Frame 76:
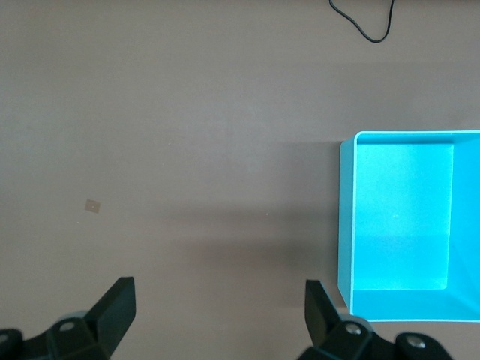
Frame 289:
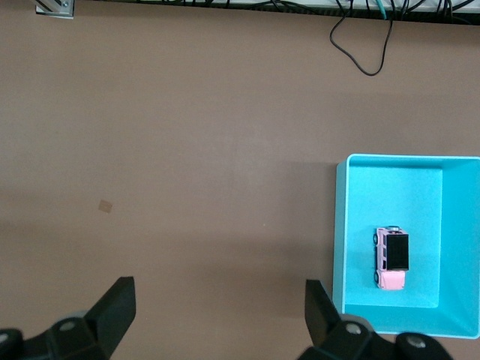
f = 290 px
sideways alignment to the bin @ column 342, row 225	Right by 203 millimeters.
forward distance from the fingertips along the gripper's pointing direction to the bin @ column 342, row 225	374 millimeters.
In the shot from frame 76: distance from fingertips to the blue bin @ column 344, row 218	418 millimeters.
